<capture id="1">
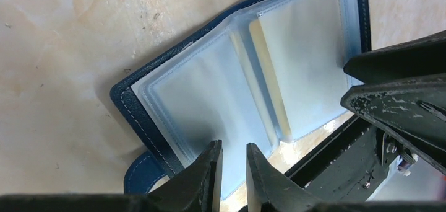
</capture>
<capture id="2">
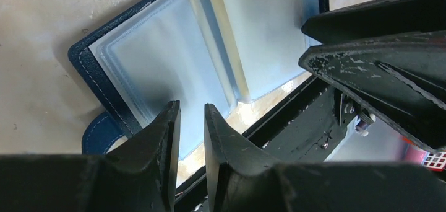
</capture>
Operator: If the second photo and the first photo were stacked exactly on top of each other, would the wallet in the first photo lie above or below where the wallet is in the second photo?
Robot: below
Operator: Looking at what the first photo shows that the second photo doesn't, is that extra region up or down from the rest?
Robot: up
